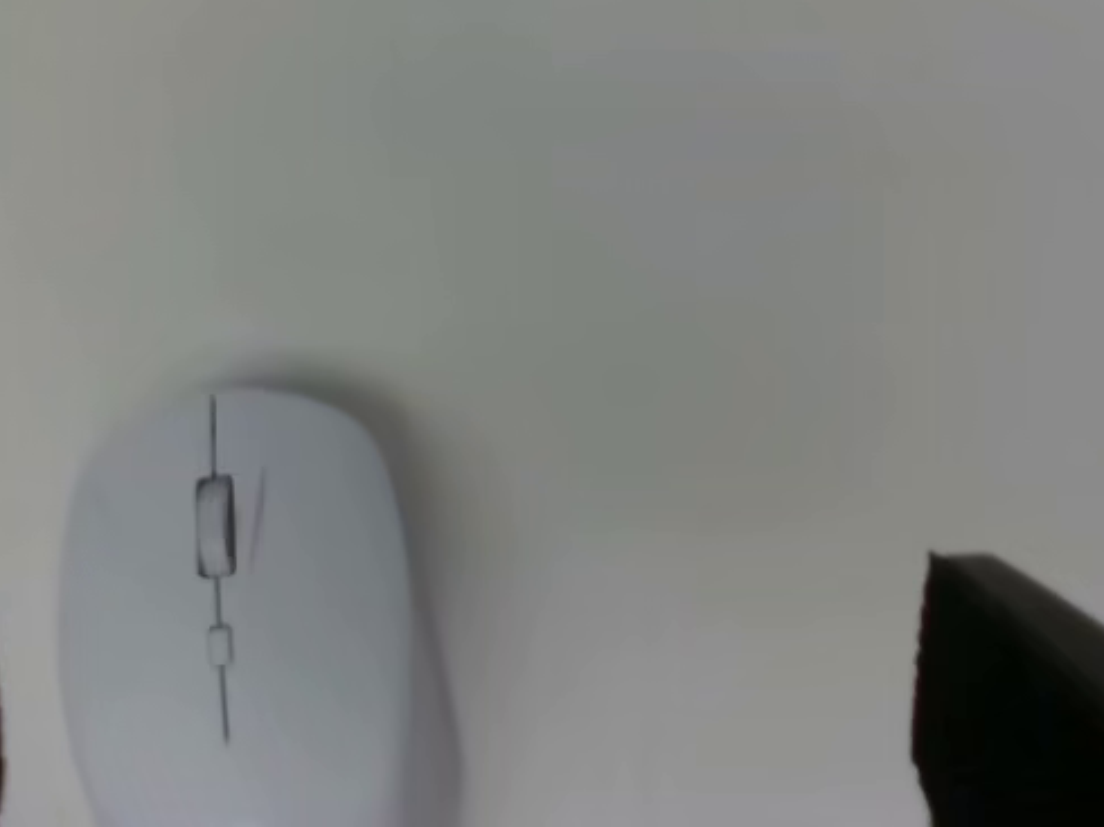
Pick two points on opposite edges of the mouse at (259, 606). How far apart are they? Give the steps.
Physical span ≈ 6.2 cm
Edges: (59, 606), (420, 606)
Span in pixels = 420 − 59 = 361 px
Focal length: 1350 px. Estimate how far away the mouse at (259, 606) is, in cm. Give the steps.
Depth = focal length × physical span / span in pixels = 1350 × 6.2 / 361 = 23.2 cm
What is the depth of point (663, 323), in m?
0.240
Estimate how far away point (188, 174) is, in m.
0.251
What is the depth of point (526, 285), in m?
0.243
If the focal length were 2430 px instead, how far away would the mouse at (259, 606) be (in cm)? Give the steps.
Depth = focal length × physical span / span in pixels = 2430 × 6.2 / 361 = 41.7 cm
